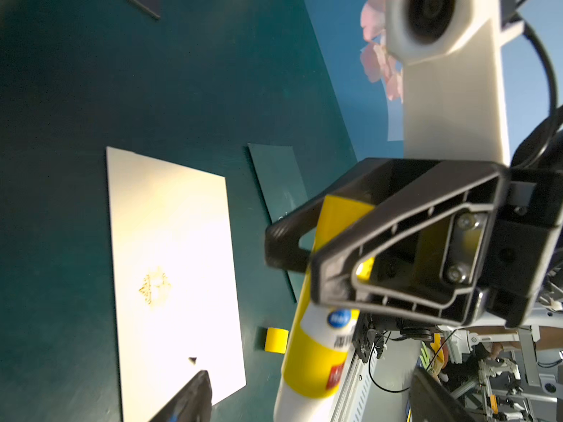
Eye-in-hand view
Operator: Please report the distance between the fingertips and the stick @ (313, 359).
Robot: About 3 mm
